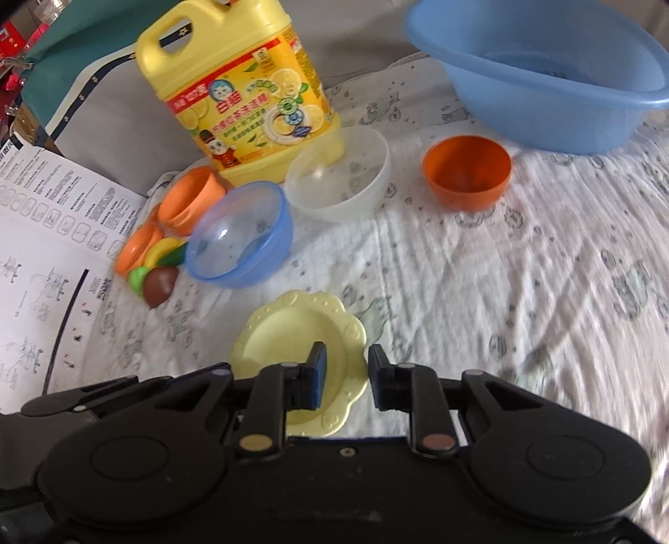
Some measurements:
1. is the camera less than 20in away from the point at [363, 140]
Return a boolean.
True
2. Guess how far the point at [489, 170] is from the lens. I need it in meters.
0.210m.
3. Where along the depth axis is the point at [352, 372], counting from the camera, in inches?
5.8in.
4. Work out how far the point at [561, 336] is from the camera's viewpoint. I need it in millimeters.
151mm.
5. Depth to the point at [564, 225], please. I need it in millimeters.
181mm.
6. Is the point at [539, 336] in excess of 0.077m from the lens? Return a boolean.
True
